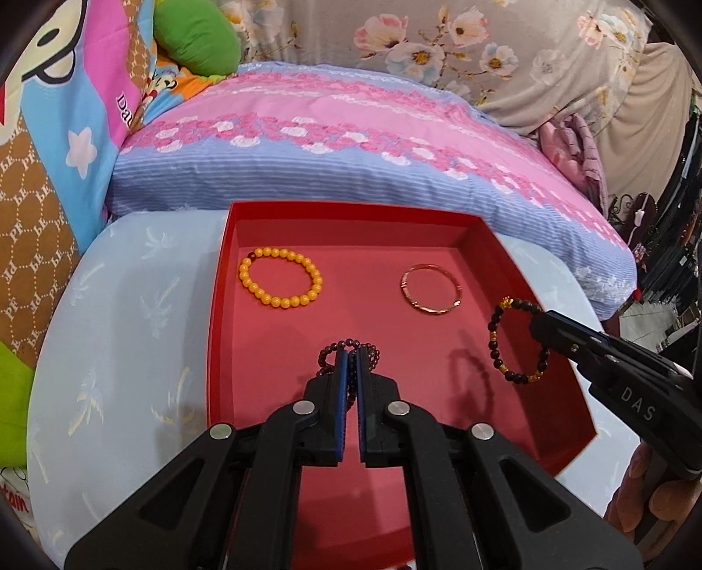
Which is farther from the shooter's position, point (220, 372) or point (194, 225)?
point (194, 225)

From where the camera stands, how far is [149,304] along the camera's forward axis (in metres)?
0.170

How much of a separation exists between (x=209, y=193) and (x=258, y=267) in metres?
0.142

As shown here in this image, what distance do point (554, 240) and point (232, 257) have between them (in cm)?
48.9

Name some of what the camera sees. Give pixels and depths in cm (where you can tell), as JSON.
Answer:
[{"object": "thin rose-gold bangle", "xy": [430, 295]}, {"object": "orange bead bracelet", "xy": [279, 277]}, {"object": "dark red small-bead strand", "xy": [350, 342]}, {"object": "red tray", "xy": [221, 280], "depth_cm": 15.0}]

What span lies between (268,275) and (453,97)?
0.957 m

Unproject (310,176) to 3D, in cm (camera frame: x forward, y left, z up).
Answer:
(28.6, 4.6, 12.2)

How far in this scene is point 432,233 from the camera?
0.851 feet

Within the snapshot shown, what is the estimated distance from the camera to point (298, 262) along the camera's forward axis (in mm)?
223

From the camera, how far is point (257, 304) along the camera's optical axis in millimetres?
191

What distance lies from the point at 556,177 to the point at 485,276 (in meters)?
0.787

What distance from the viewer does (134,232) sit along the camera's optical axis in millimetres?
212

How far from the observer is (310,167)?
0.282m

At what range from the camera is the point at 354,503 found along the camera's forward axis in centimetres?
11.9

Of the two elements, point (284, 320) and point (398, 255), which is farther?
point (398, 255)

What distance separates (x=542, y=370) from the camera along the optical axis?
0.140 m

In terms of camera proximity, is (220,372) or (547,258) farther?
(547,258)

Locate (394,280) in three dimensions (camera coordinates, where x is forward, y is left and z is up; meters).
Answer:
(0.234, -0.038, 0.004)
